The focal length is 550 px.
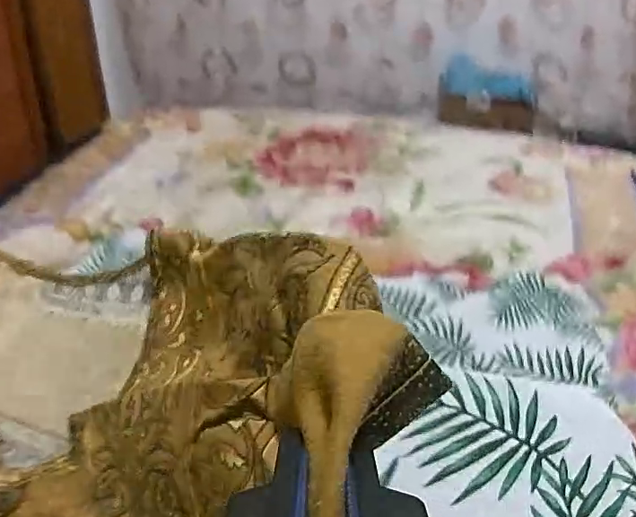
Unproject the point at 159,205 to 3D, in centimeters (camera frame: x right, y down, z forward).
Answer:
(-31.2, -10.6, 105.7)

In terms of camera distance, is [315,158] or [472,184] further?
[315,158]

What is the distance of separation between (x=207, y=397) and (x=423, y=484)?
0.111m

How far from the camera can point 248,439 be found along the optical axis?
15.5 cm

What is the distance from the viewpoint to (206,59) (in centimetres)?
206.4

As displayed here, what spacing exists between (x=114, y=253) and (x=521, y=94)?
54.44 inches

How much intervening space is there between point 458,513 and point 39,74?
4.665 ft

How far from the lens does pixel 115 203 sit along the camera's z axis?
1059mm

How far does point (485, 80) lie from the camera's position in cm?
173.9

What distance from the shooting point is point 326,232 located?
923 millimetres

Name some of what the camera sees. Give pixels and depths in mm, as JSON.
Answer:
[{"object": "palm-leaf sheet", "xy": [515, 424], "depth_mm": 246}]

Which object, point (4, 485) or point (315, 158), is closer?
point (4, 485)

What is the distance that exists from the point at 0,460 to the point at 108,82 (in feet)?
7.540

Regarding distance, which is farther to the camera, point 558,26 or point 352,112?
point 352,112

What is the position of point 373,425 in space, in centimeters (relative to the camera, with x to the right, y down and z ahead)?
(1.2, 3.6, 11.7)

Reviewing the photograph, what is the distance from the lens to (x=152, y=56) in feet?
6.947

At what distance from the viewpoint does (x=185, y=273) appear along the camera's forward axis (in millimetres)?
209

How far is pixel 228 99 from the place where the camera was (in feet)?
7.007
